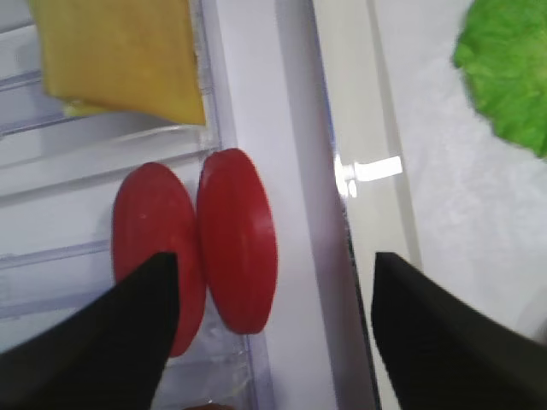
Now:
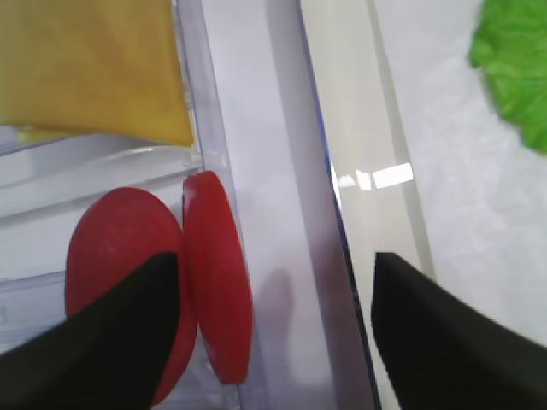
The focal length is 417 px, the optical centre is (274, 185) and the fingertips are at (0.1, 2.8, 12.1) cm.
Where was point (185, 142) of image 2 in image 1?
[199, 124]
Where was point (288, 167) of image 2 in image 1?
[292, 157]
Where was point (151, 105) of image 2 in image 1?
[170, 88]
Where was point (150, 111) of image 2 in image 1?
[170, 93]
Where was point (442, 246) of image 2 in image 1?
[424, 221]
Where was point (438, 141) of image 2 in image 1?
[425, 131]
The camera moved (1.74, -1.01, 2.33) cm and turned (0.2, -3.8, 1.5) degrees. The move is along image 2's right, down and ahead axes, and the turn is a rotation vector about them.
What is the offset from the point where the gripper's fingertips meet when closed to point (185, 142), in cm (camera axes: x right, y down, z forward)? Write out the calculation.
Same point in image 1: (199, 124)
Lens distortion: small
Corrected for the turn = (199, 124) rotated by (-0.2, 3.8, -1.5) degrees = (226, 128)
Shift in x = 226 - 185 = 41 px
Pixels from centre = 226 - 274 = -48 px
Depth = (focal length × move right - pixels from centre × move ahead) / shift = (417 × 1.74 - (-48) × 2.33) / 41 = (725.58 - (-111.84)) / 41 = 837.42 / 41 = 20.4 cm
Right of the camera = (x - centre x) × depth / focal length = (185 - 274) × 20.4 / 417 = -4.4 cm
Down from the camera = (y - centre y) × depth / focal length = (142 - 185) × 20.4 / 417 = -2.1 cm
Offset = (right, down, depth) - fingertips = (-4.4, -2.1, 20.4) - (0.1, 2.8, 12.1) = (-4.5, -4.9, 8.3) cm
Would closing now pinch that exact spot? no
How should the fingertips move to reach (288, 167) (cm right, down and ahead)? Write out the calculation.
Same point in image 1: (292, 157)
Lens distortion: small
Corrected for the turn = (292, 157) rotated by (-0.2, 3.8, -1.5) degrees = (319, 157)
Shift in x = 319 - 288 = 31 px
Pixels from centre = 319 - 274 = 45 px
Depth = (focal length × move right - pixels from centre × move ahead) / shift = (417 × 1.74 - 45 × 2.33) / 31 = (725.58 - 104.85) / 31 = 620.73 / 31 = 20.0 cm
Right of the camera = (x - centre x) × depth / focal length = (288 - 274) × 20.0 / 417 = 0.7 cm
Down from the camera = (y - centre y) × depth / focal length = (167 - 185) × 20.0 / 417 = -0.9 cm
Offset = (right, down, depth) - fingertips = (0.7, -0.9, 20.0) - (0.1, 2.8, 12.1) = (0.6, -3.7, 7.9) cm
Would closing now pinch that exact spot? no
